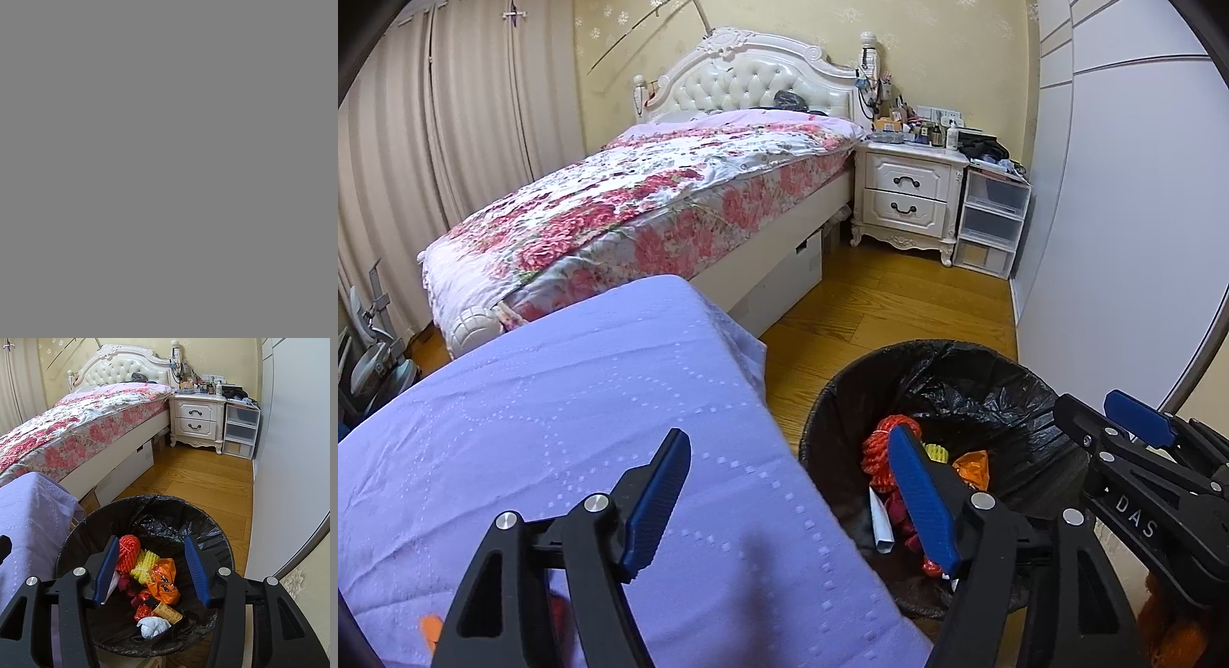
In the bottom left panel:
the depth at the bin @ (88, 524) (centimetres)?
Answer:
28.1 centimetres
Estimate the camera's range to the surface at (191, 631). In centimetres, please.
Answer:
14.7 centimetres
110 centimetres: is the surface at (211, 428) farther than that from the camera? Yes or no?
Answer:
yes
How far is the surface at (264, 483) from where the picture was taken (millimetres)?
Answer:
816 millimetres
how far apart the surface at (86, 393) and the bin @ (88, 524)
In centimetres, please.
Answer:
206.1 centimetres
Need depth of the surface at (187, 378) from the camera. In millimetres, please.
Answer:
1394 millimetres
